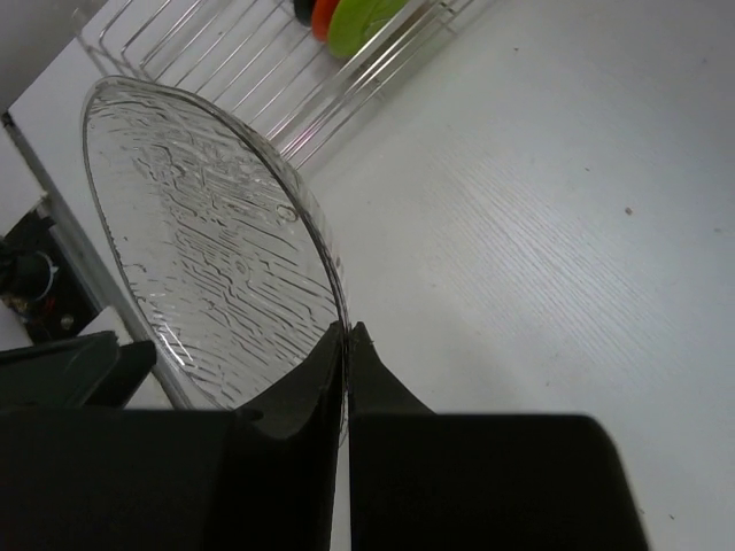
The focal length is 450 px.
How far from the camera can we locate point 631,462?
390 millimetres

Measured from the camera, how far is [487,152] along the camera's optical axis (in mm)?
465

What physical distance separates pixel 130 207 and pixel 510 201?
36.0 centimetres

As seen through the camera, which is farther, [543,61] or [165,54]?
[165,54]

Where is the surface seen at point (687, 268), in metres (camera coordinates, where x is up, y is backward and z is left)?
(0.013, -0.399, -0.287)

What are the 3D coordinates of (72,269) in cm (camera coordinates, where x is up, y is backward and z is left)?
(1.7, -58.7, 38.9)

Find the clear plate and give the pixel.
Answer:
(206, 241)

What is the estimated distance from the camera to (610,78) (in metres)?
0.442

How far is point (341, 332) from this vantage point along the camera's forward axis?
132mm

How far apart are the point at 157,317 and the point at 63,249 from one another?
0.501 meters

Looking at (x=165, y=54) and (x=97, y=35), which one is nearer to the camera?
(x=165, y=54)

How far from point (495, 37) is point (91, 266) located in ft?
1.865

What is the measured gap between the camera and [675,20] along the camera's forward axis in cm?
43.3

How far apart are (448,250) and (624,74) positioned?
24.4 cm

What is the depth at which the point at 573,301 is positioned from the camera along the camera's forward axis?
422 mm

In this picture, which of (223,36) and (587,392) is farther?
(223,36)

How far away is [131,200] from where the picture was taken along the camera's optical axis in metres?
0.192

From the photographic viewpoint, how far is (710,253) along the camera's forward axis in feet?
1.299
